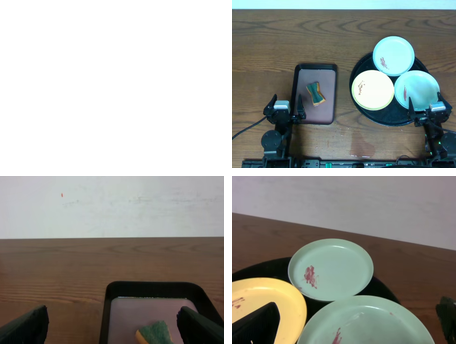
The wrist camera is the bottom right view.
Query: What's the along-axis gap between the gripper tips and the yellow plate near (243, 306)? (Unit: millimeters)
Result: 139 millimeters
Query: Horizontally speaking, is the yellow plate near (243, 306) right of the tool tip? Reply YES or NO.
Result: NO
